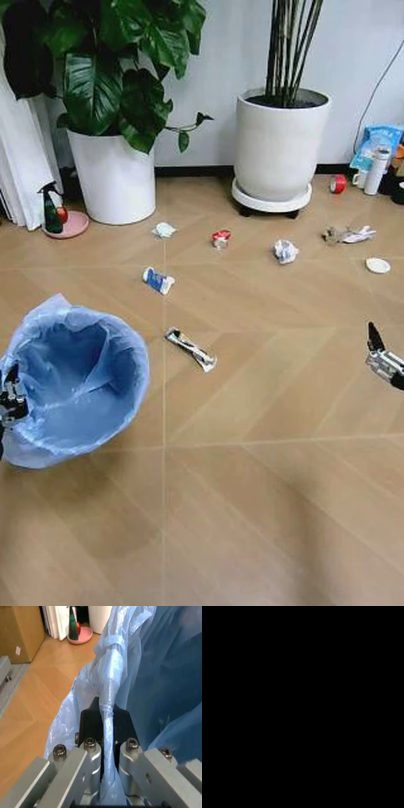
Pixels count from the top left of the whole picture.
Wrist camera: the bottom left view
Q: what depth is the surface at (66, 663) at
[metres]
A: 0.970 metres
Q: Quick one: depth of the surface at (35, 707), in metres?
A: 0.739 metres
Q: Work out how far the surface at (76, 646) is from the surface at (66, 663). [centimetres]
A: 18.8 centimetres
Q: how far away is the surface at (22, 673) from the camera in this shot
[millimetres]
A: 923 millimetres
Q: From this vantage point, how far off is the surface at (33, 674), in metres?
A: 0.912 metres
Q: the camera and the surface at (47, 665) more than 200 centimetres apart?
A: no
